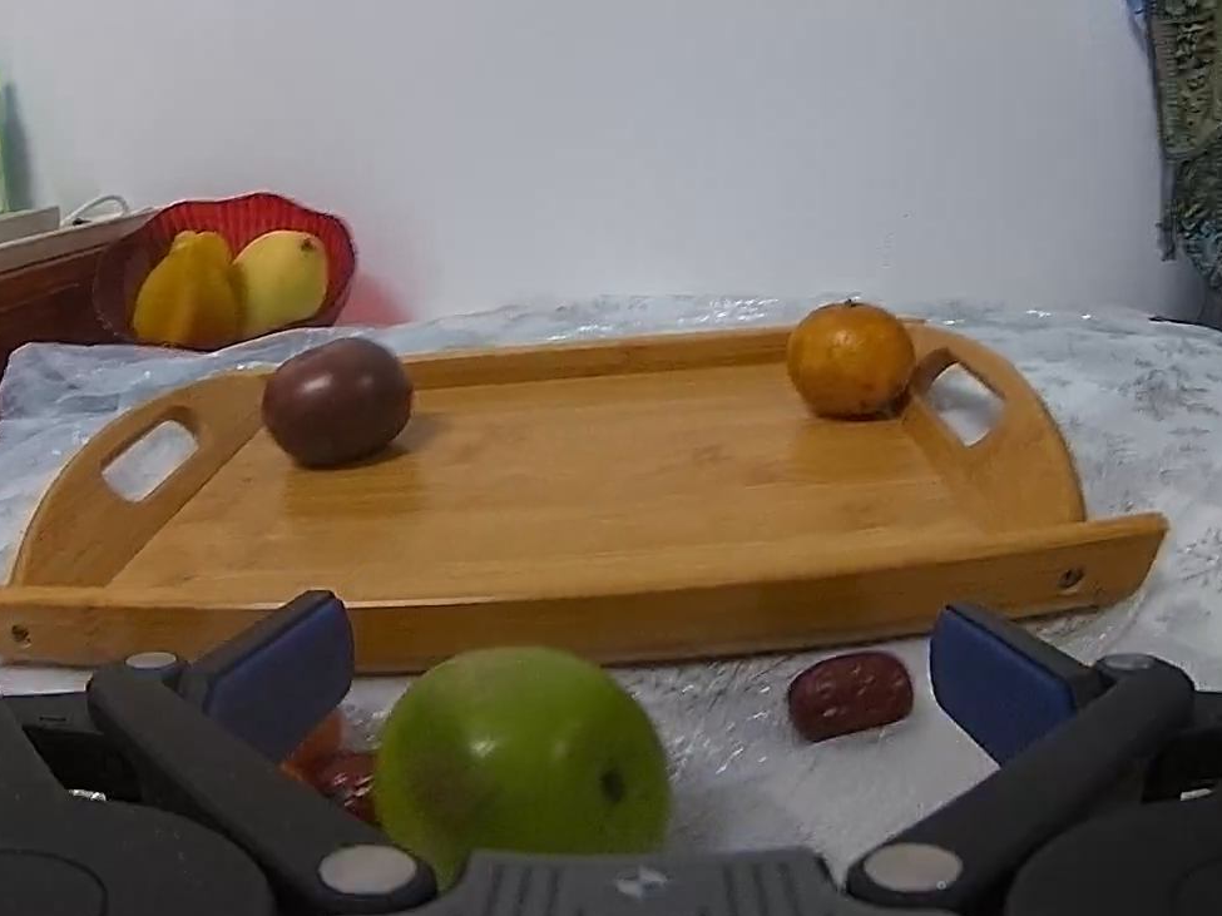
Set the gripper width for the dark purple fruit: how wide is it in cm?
About 6.4 cm
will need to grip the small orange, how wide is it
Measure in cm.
About 5.5 cm
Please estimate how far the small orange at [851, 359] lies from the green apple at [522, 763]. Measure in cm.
About 25.7 cm
